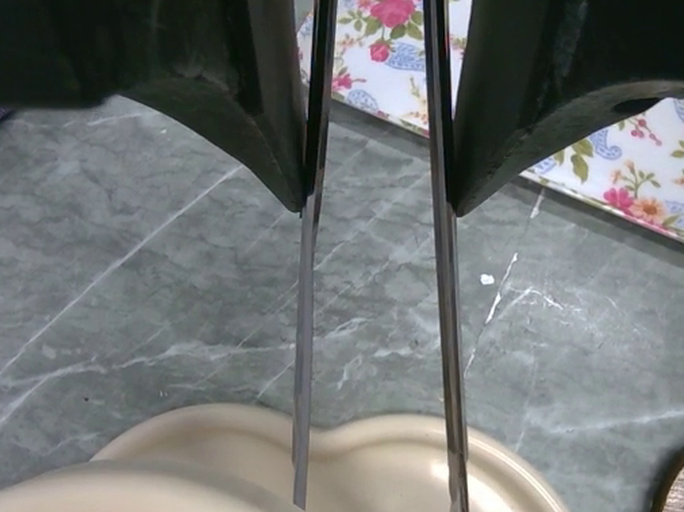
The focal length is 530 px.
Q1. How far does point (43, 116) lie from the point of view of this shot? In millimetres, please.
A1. around 323 mm

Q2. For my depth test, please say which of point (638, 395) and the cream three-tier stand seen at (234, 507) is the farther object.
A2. point (638, 395)

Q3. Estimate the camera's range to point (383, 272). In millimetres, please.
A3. around 277 mm

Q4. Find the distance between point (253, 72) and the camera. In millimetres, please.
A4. around 72 mm

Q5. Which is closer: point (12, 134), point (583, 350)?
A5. point (583, 350)

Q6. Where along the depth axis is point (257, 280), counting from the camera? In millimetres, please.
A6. around 282 mm

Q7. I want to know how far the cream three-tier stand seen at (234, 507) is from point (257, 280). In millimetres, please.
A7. around 181 mm

